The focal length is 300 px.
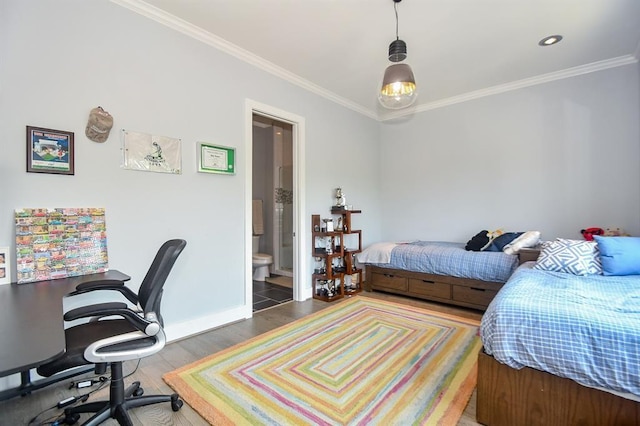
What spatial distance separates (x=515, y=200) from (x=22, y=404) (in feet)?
16.6

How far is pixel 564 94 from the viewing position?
143 inches

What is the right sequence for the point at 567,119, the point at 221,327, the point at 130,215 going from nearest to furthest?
the point at 130,215 < the point at 221,327 < the point at 567,119

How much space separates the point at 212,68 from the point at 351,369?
9.47 ft

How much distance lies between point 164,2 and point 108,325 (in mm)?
2391

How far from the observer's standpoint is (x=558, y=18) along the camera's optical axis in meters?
2.54

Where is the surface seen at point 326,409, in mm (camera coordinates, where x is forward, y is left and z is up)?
(1698, -37, -1118)

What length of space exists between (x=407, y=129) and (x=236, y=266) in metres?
3.53

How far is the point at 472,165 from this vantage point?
14.1 ft

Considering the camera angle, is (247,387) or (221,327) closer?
(247,387)

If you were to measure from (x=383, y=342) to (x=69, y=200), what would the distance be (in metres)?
2.61

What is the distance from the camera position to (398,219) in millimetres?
5020

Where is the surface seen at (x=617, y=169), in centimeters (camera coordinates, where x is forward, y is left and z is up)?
(335, -334, 49)

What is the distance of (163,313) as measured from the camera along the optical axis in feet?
8.28

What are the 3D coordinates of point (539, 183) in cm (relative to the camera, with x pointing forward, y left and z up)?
(381, -280, 38)

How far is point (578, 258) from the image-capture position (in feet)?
7.92

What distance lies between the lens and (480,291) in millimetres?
3336

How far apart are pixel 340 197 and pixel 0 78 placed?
3304 millimetres

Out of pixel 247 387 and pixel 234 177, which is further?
pixel 234 177

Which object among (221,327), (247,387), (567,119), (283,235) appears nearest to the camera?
(247,387)

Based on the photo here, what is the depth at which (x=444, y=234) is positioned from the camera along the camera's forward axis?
15.0 ft

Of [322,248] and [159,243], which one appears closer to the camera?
[159,243]

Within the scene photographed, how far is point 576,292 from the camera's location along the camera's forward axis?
182 cm
